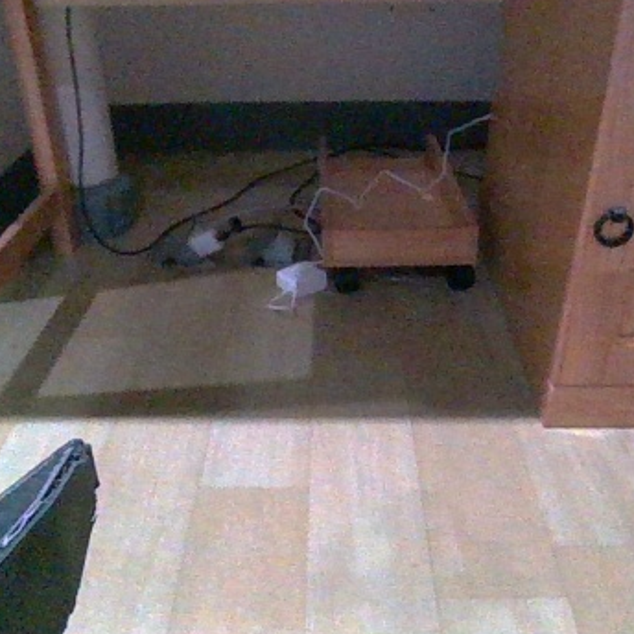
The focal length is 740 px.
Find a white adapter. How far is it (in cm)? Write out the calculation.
Pixel: (301, 279)
Opposite edges: (280, 286), (323, 272)
Apparent size = √((323 - 280)² + (286 - 272)²) = 45 px
Real size ≈ 7.9 cm
Depth = focal length · real size / apparent size = 740 · 7.9 / 45 = 129.9 cm
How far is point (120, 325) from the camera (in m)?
1.14
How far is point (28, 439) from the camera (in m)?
0.91
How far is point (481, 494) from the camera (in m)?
0.83
